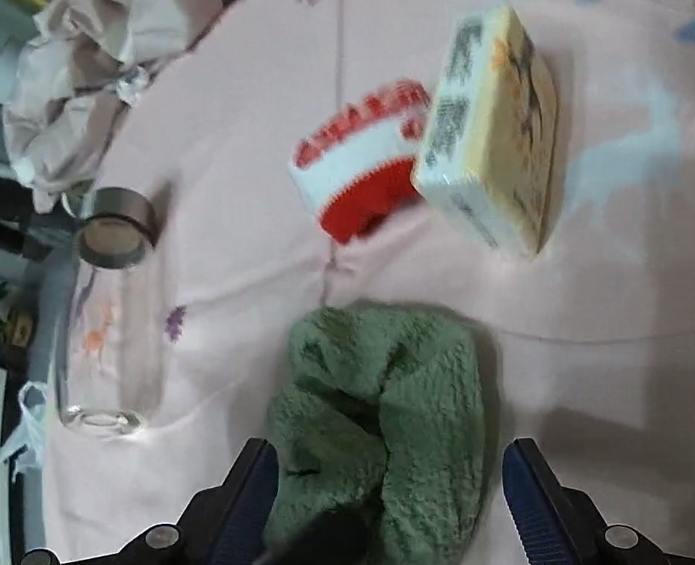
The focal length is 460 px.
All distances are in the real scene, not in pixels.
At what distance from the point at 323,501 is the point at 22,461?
1.016 meters

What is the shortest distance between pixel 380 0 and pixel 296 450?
0.900 ft

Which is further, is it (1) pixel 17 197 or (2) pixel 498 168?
(1) pixel 17 197

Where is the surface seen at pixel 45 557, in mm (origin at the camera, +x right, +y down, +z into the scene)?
(-59, 49, 61)

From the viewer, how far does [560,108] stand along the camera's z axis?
6.25 inches

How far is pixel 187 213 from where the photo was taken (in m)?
0.308

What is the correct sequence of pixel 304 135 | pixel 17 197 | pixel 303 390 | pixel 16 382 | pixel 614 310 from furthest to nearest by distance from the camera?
pixel 16 382 > pixel 17 197 > pixel 304 135 > pixel 303 390 > pixel 614 310

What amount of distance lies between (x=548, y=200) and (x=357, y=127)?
7.6 cm

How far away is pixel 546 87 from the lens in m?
0.146

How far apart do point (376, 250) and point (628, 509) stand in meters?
0.134

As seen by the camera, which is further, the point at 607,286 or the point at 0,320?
the point at 0,320

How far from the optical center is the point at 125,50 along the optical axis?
0.465 m

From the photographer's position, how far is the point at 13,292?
188.7cm

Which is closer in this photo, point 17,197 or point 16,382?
point 17,197

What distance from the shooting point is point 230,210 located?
27.2cm

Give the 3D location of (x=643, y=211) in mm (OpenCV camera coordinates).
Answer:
(95, -25, 127)

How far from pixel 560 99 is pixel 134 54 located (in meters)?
0.500

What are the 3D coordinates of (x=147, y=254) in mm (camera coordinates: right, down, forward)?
(-152, -24, 328)

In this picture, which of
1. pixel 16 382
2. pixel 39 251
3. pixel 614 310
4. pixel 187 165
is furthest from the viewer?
pixel 39 251

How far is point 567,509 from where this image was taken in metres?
0.076

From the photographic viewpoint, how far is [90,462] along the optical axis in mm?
291

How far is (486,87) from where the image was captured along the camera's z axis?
11.8 cm

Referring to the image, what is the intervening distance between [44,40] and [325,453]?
0.566m
